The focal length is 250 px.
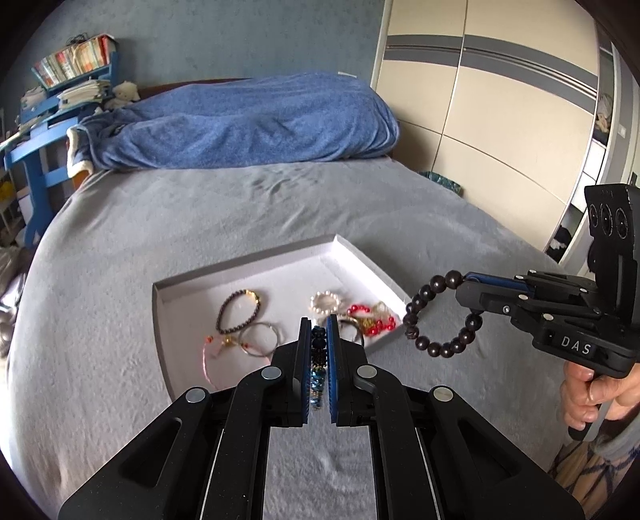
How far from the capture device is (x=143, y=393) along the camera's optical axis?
183mm

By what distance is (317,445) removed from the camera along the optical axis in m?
0.183

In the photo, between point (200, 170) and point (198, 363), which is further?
point (200, 170)

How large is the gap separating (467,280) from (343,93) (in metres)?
1.055

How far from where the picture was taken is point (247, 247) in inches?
16.12

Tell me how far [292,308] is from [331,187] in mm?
459

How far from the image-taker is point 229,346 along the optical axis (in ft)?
0.835

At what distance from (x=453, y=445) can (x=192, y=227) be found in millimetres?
495

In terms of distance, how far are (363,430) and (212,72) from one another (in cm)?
180.8

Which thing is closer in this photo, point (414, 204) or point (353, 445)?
point (353, 445)

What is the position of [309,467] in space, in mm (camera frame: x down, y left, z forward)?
(180, 10, 164)

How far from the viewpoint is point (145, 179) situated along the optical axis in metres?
0.612

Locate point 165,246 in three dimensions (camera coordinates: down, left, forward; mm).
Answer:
(-32, 277, 377)

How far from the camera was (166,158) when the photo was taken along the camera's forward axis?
692 millimetres

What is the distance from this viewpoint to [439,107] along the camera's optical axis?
1217 mm

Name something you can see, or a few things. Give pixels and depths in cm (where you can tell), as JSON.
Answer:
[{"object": "shallow white tray", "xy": [348, 250], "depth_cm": 38.6}, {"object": "grey bed cover", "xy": [200, 208], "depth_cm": 48.9}, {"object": "dark wooden bead bracelet", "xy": [436, 316]}, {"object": "blue blanket", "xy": [248, 120], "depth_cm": 78.3}, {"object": "blue beaded bracelet", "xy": [317, 372]}, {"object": "wardrobe", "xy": [500, 120], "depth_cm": 89.2}]

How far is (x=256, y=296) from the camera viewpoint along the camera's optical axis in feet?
1.026

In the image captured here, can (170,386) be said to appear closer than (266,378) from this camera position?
No
